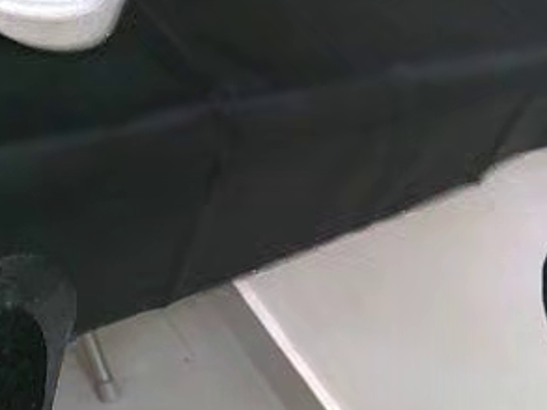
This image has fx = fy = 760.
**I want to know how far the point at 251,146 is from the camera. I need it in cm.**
Close to 34.6cm.

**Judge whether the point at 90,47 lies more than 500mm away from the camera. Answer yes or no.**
no

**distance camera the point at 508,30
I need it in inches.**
That's 20.3in.

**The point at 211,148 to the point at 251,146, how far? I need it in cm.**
2.6cm or so.

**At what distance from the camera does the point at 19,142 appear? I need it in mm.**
Looks like 242mm.

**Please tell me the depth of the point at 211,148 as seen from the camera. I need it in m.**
0.325m.

